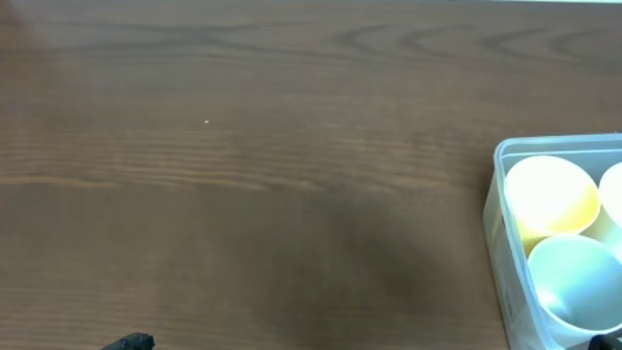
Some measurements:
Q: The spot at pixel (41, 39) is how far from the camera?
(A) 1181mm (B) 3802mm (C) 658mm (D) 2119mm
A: C
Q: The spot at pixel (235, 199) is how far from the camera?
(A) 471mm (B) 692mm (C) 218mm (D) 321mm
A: A
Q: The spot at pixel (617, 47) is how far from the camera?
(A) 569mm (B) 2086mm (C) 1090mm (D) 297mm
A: A
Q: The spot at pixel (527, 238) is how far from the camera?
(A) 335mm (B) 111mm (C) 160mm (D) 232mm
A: A
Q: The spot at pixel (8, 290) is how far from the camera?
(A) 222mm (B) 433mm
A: B
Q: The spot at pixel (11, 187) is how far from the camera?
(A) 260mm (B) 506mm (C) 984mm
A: B
